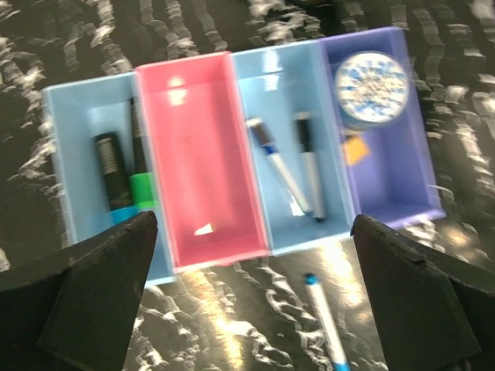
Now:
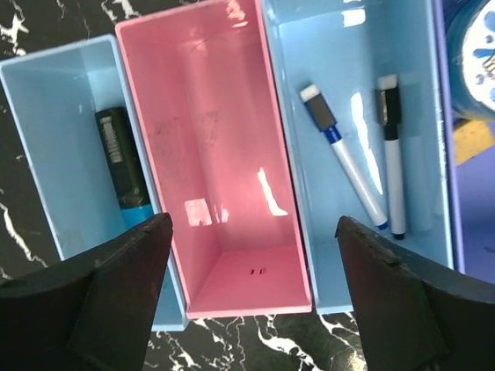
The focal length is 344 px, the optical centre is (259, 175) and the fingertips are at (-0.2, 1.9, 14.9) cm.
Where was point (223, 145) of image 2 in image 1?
[196, 160]
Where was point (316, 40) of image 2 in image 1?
[255, 92]
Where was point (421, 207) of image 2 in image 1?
[333, 198]
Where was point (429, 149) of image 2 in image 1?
[333, 156]
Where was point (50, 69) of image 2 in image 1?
[72, 99]
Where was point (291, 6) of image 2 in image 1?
[243, 66]
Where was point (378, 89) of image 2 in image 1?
[296, 120]
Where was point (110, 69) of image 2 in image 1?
[110, 105]
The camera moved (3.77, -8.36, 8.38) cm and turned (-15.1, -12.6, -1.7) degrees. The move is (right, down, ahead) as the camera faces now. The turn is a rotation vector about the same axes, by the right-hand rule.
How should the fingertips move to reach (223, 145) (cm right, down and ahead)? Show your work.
Same point in image 1: (196, 160)
Lens distortion: small
Corrected for the turn = (196, 160) rotated by (15.1, 12.6, 1.7) degrees = (273, 66)
Parallax in y = 66 - 145 = -79 px
Pixels from centre = 66 - 175 = -109 px
Depth = (focal length × move down - pixels from centre × move ahead) / parallax = (344 × (-8.36) - (-109) × 8.38) / (-79) = (-2875.84 - (-913.42)) / (-79) = -1962.42 / (-79) = 24.8 cm
Right of the camera = (x - centre x) × depth / focal length = (223 - 259) × 24.8 / 344 = -2.6 cm
Down from the camera = (y - centre y) × depth / focal length = (145 - 175) × 24.8 / 344 = -2.2 cm
From the fingertips = (right, down, depth) - fingertips = (-2.6, -2.2, 24.8) - (-0.2, 1.9, 14.9) = (-2.4, -4.1, 9.9) cm
Between the fingers? no
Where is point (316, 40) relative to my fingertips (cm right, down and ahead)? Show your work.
Same point in image 1: (255, 92)
Lens distortion: small
Corrected for the turn = (255, 92) rotated by (15.1, 12.6, 1.7) degrees = (340, -16)
Parallax in y = -16 - 40 = -56 px
Pixels from centre = -16 - 175 = -191 px
Depth = (focal length × move down - pixels from centre × move ahead) / parallax = (344 × (-8.36) - (-191) × 8.38) / (-56) = (-2875.84 - (-1600.58)) / (-56) = -1275.26 / (-56) = 22.8 cm
Right of the camera = (x - centre x) × depth / focal length = (316 - 259) × 22.8 / 344 = 3.8 cm
Down from the camera = (y - centre y) × depth / focal length = (40 - 175) × 22.8 / 344 = -8.9 cm
From the fingertips = (right, down, depth) - fingertips = (3.8, -8.9, 22.8) - (-0.2, 1.9, 14.9) = (4.0, -10.8, 7.9) cm
Between the fingers? no
